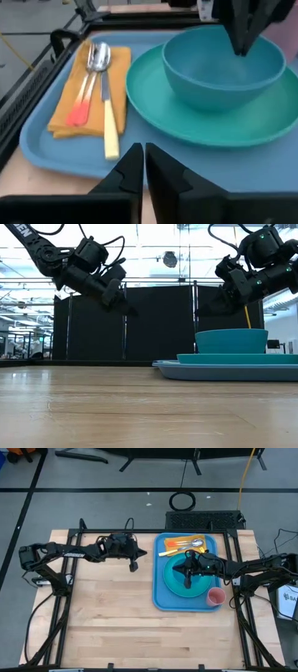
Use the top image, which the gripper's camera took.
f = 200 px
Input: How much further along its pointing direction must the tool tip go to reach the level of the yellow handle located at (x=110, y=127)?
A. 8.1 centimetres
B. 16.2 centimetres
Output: B.
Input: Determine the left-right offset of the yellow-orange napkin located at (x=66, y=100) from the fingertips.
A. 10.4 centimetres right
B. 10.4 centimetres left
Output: B.
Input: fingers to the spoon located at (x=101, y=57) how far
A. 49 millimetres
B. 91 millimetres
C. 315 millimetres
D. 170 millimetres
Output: C.
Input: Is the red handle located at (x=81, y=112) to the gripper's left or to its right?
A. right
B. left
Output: B.
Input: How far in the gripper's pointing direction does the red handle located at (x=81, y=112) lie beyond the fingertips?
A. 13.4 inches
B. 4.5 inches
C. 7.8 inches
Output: C.
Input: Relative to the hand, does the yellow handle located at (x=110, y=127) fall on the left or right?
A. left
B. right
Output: A.
